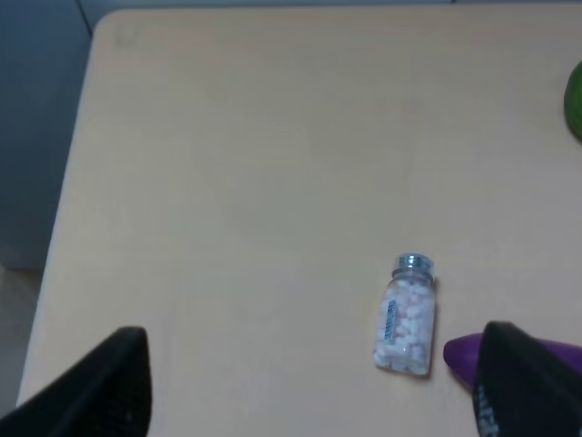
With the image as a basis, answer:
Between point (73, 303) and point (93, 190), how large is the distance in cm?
10.2

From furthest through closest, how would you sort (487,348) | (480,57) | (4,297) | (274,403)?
1. (4,297)
2. (480,57)
3. (274,403)
4. (487,348)

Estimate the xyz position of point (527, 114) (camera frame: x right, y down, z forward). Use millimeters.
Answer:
(213, -94, 522)

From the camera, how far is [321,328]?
1.372 feet

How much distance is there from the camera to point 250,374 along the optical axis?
1.302 feet

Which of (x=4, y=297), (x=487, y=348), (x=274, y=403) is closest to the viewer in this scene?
(x=487, y=348)

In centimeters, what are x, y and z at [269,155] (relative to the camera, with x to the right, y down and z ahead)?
(-1.9, -5.5, 50.1)

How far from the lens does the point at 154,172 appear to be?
19.23 inches

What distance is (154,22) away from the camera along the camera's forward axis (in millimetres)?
592

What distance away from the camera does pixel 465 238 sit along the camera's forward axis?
1.506 ft

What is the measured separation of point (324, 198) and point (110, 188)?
0.583 feet

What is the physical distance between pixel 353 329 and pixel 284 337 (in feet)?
0.165

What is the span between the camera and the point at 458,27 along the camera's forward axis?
22.97 inches

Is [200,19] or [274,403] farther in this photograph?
[200,19]

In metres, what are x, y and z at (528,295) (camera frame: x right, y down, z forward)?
(0.178, 0.057, 0.432)

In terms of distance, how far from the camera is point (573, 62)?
0.556 m

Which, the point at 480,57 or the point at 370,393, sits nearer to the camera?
the point at 370,393

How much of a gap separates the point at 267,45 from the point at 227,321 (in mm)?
291

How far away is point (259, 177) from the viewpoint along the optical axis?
0.489m

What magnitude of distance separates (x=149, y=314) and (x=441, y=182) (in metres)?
0.260

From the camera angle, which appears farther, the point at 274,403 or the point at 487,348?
the point at 274,403

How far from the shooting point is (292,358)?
0.404 m

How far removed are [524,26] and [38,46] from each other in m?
0.532
